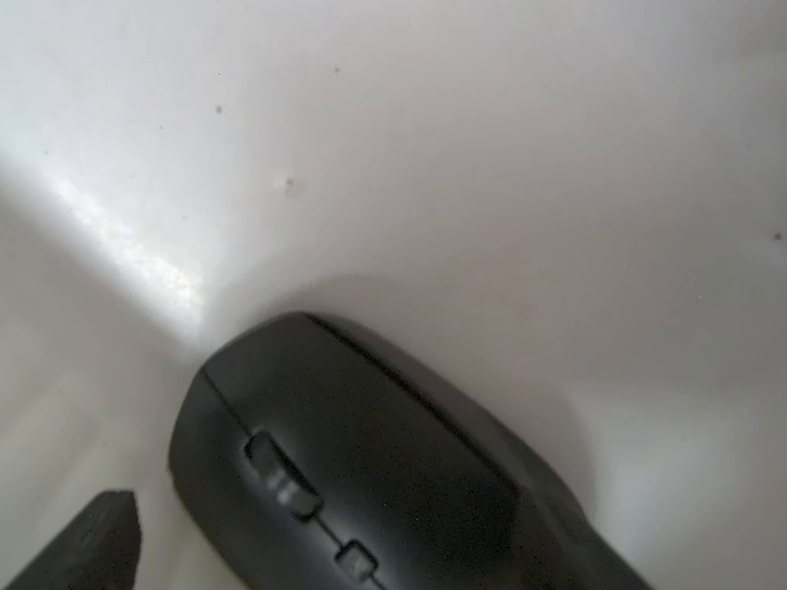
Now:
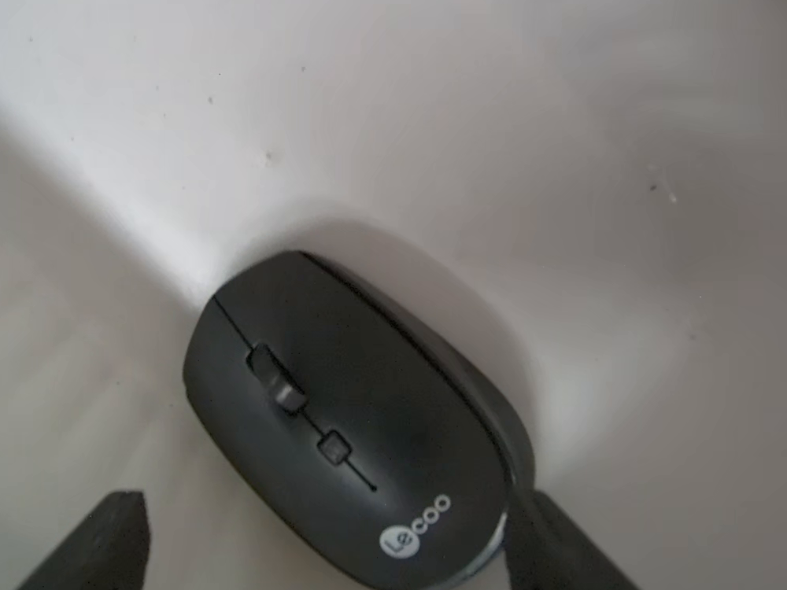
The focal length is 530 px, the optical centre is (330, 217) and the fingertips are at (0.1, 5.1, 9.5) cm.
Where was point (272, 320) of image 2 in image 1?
[276, 402]
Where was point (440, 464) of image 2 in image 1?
[489, 581]
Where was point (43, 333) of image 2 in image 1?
[8, 389]
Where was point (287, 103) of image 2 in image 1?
[312, 118]
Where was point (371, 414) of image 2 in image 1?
[403, 524]
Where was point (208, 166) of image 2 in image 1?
[211, 191]
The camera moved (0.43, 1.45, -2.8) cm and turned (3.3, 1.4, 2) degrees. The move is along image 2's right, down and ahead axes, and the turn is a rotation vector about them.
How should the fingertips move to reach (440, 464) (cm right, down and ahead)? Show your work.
Match in image 1: (489, 581)
Lens distortion: small
Without the rotation = (489, 581) rotated by (-3.3, -1.4, -2) degrees = (495, 619)
Disparity in y = 619 - 464 = 155 px
Pixels from centre = 619 - 217 = 402 px
Depth = (focal length * move down - pixels from centre * move ahead) / disparity = (530 * 1.45 - 402 * (-2.8)) / 155 = (768.5 - (-1125.6)) / 155 = 1894.1 / 155 = 12.2 cm
Right of the camera ≈ 2.6 cm
Down from the camera ≈ 5.4 cm
From the fingertips = (right, down, depth) - fingertips = (2.6, 5.4, 12.2) - (0.1, 5.1, 9.5) = (2.5, 0.3, 2.7) cm
Is that point where the fingertips would close? no
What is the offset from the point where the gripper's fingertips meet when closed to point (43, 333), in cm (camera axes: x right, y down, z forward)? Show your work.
Match in image 1: (8, 389)
Lens distortion: small
Without the rotation = (8, 389) rotated by (-3.3, -1.4, -2) degrees = (-10, 438)
Disparity in y = 438 - 333 = 105 px
Pixels from centre = 438 - 217 = 221 px
Depth = (focal length * move down - pixels from centre * move ahead) / disparity = (530 * 1.45 - 221 * (-2.8)) / 105 = (768.5 - (-618.8)) / 105 = 1387.3 / 105 = 13.2 cm
Right of the camera ≈ -7.1 cm
Down from the camera ≈ 2.7 cm
From the fingertips = (right, down, depth) - fingertips = (-7.1, 2.7, 13.2) - (0.1, 5.1, 9.5) = (-7.2, -2.4, 3.7) cm
Is that point where the fingertips would close? no
